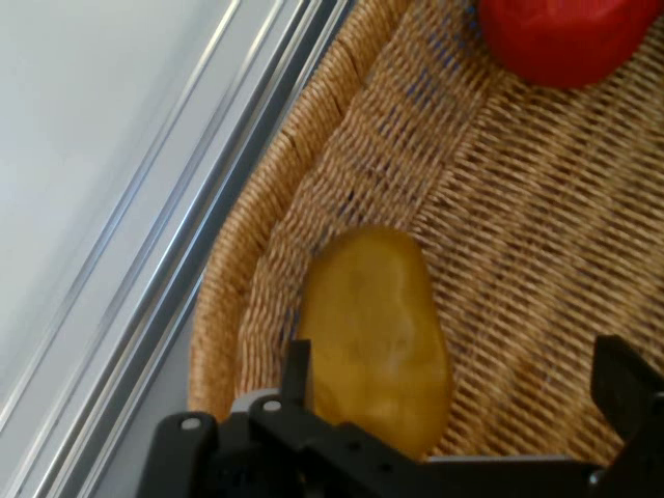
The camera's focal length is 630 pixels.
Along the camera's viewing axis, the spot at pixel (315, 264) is 0.257 m out.
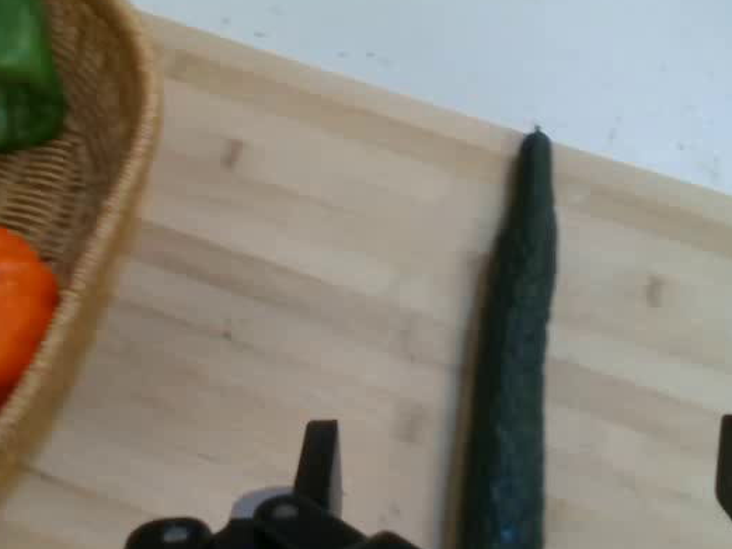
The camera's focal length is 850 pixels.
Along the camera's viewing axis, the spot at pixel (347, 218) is 0.465 m out.
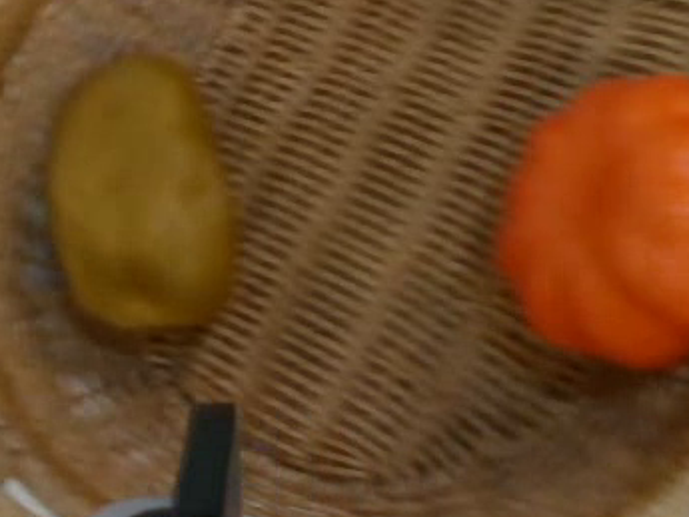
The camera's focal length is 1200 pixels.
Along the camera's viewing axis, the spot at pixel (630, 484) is 0.321 m out.
